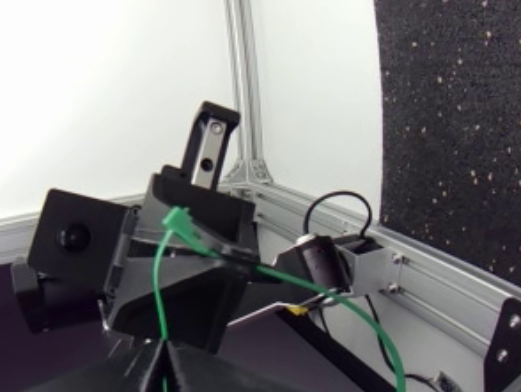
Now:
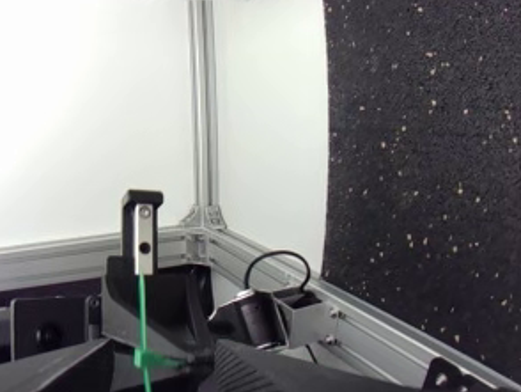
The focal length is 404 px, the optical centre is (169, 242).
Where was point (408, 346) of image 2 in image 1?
[477, 289]
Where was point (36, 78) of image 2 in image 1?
[67, 36]
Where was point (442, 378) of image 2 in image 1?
[515, 320]
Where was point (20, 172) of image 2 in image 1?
[55, 132]
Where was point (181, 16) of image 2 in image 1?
out of view
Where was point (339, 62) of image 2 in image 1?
[386, 0]
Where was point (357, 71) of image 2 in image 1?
[405, 7]
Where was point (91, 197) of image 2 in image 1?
[131, 155]
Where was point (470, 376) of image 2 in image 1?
out of view
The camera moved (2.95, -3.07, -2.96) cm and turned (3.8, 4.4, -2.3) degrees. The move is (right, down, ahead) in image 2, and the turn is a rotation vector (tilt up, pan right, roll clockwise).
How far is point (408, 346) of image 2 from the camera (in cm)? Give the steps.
Same point in image 1: (477, 289)
Lens distortion: too large to triangulate
Depth ~ 36.7 cm
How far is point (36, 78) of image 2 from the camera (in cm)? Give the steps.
Same point in image 1: (67, 36)
Lens distortion: too large to triangulate
Depth ~ 69.0 cm
